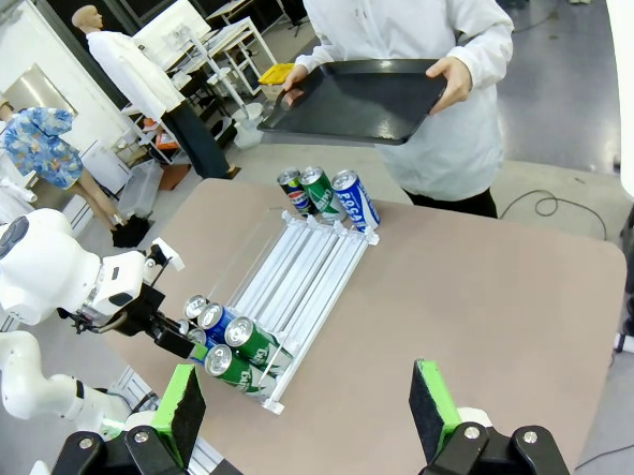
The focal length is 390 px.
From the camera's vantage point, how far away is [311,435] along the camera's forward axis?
22.19 inches

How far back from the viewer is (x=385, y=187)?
2.137m

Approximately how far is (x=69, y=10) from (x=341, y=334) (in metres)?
4.607

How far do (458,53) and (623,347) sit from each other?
124.5 cm

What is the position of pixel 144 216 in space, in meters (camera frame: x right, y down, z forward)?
(-1.439, -0.184, 3.030)

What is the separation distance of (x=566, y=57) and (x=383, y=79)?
2.445m

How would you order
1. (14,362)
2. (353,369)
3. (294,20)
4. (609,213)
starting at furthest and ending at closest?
(294,20) > (609,213) > (14,362) > (353,369)

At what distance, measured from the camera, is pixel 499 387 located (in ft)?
1.585

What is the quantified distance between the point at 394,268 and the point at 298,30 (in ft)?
15.091

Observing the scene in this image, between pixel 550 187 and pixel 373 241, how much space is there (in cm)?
139.6

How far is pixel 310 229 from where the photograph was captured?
33.16 inches

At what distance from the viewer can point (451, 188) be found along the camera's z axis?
34.39 inches

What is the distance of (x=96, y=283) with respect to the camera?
44.3cm

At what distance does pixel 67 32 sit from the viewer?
3211mm

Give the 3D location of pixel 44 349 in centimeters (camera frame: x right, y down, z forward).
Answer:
(-249.6, 100.8, 284.9)

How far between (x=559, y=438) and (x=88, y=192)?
10.238 feet

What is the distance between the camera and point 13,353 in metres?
0.691

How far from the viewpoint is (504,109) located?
2.109 m

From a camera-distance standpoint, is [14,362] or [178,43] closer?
[14,362]

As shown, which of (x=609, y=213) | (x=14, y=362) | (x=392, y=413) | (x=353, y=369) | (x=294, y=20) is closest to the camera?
(x=392, y=413)

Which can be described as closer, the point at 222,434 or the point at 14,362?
the point at 222,434

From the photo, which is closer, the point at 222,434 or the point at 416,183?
the point at 222,434

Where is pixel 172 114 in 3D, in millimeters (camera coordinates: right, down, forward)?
(-955, -819, 2370)
